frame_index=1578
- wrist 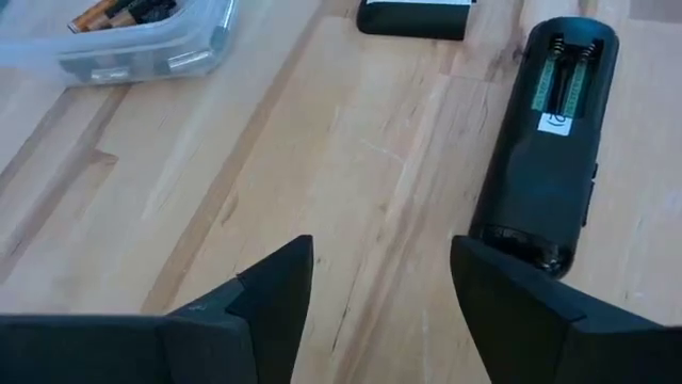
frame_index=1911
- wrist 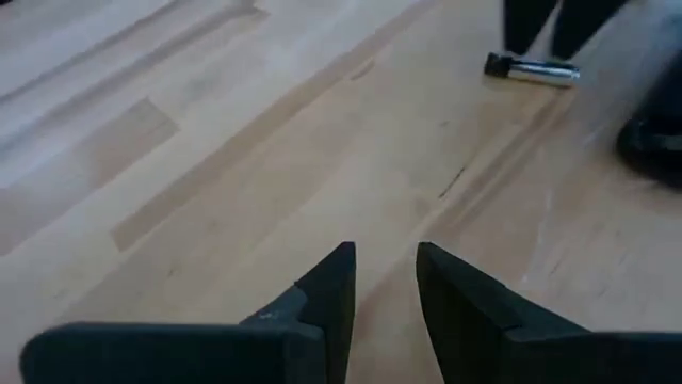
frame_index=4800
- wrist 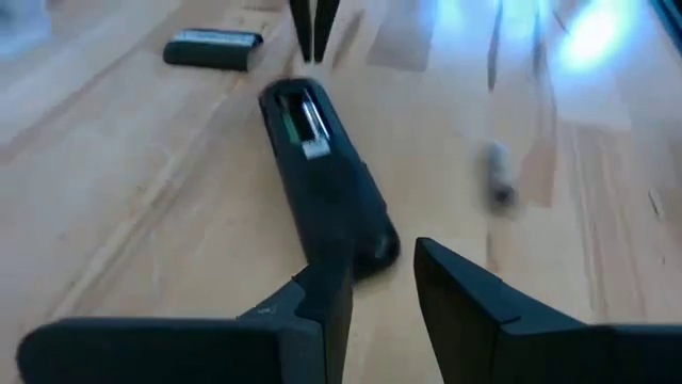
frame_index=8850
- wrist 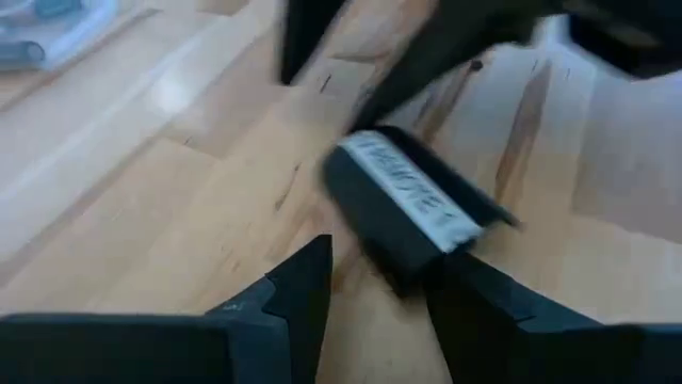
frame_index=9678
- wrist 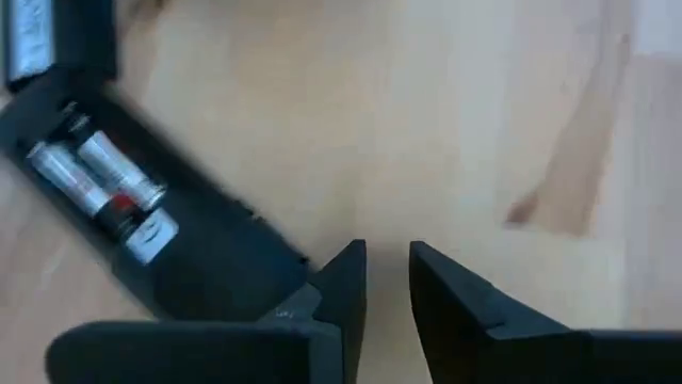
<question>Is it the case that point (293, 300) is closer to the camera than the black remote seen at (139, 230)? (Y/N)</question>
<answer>Y</answer>
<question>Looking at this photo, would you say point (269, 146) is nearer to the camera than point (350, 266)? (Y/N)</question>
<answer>N</answer>
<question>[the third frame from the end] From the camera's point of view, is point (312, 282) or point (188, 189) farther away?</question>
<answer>point (188, 189)</answer>
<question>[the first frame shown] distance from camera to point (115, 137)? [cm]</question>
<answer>23.2</answer>
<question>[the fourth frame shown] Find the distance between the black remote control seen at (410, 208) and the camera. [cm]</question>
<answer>10.2</answer>
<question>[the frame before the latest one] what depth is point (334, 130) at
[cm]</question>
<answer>15.3</answer>
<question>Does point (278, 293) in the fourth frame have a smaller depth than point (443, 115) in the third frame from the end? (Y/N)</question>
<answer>Y</answer>
